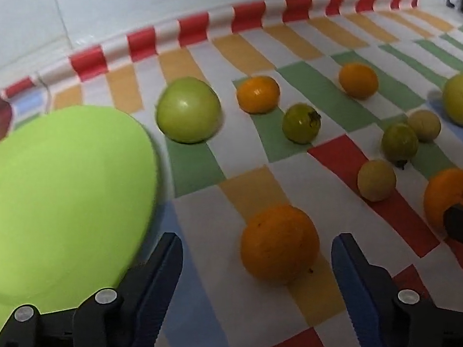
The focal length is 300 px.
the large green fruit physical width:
2.0 inches
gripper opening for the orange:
1.6 inches
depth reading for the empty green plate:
7.2 inches
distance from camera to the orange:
5.3 inches
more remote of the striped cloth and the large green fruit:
the large green fruit
